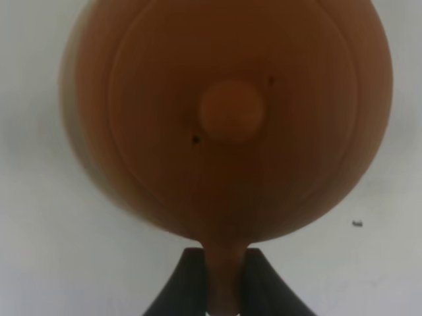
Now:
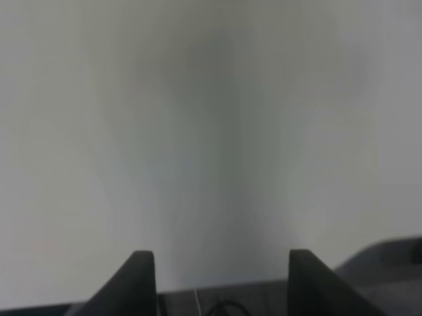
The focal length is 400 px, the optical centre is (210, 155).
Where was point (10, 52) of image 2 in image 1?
out of view
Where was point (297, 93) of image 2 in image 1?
out of view
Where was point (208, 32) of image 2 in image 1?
out of view
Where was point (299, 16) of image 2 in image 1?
out of view
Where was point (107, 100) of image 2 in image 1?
out of view
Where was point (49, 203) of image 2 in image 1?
out of view
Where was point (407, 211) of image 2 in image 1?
out of view
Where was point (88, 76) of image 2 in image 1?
out of view
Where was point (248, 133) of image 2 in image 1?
out of view
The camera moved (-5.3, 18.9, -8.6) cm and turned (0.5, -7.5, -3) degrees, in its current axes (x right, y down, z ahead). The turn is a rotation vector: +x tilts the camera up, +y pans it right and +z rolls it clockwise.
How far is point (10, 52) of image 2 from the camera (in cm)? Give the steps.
Same point in image 1: out of view, so can't triangulate
Depth by eye ≈ 32.8 cm
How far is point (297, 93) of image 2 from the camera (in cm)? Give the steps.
Same point in image 1: out of view, so can't triangulate
Depth by eye ≈ 30.3 cm
